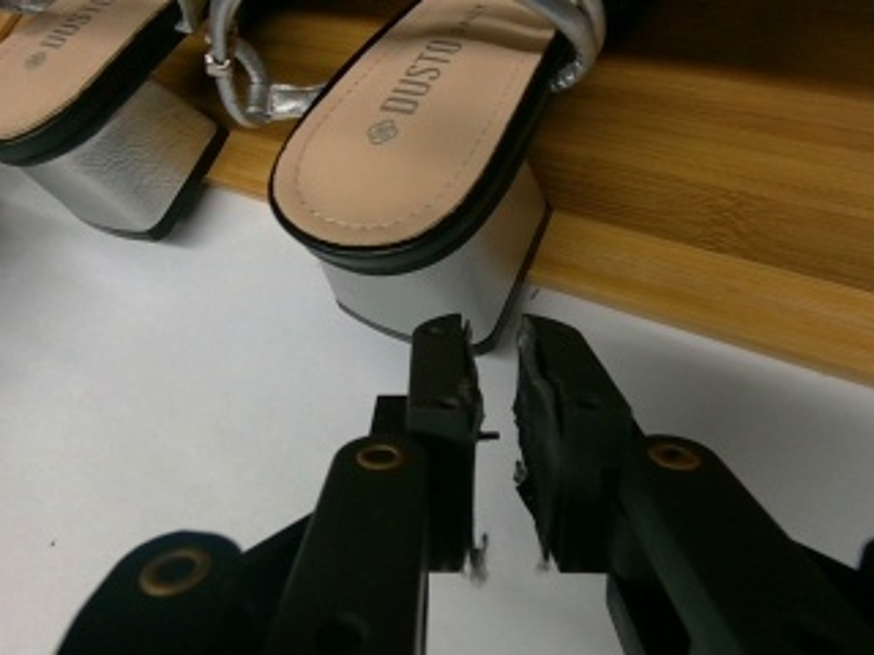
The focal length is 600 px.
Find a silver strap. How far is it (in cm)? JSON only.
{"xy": [260, 102], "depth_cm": 19.7}
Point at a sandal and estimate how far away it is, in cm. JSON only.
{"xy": [405, 192], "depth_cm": 12.8}
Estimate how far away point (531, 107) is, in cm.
13.3
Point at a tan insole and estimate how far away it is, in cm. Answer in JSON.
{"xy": [386, 156], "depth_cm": 13.3}
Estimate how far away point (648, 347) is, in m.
0.162
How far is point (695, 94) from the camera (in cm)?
17.9
